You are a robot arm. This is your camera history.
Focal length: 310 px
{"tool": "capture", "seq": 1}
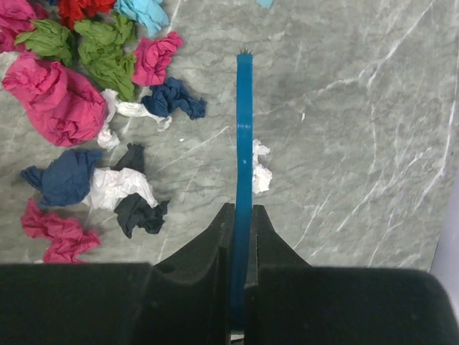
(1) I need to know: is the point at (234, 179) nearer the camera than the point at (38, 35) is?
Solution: No
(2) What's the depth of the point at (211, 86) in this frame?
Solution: 29.4 cm
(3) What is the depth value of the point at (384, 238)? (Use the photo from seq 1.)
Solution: 41.2 cm
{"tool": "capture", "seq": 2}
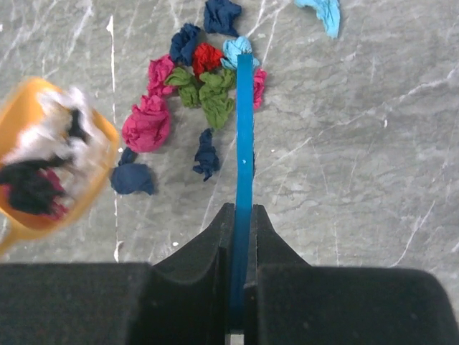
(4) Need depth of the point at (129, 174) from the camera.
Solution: 39.9 cm
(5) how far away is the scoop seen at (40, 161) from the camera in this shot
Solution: 24.6 cm
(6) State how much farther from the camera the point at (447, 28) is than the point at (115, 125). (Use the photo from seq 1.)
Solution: 6.1 cm
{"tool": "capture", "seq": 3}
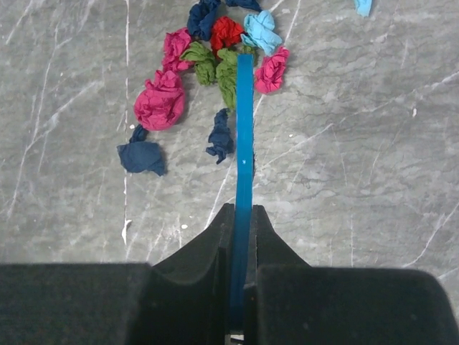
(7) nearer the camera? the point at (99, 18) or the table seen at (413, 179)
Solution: The table seen at (413, 179)
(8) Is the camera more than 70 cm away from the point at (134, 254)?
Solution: No
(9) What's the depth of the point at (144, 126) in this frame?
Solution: 37.6 cm
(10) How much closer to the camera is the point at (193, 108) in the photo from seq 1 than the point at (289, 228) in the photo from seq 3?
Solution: 6.5 cm
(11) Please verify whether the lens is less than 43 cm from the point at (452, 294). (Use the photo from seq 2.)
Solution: Yes
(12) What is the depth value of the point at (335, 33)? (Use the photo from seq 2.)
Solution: 33.8 cm
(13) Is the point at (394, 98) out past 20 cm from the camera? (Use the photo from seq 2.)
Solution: Yes
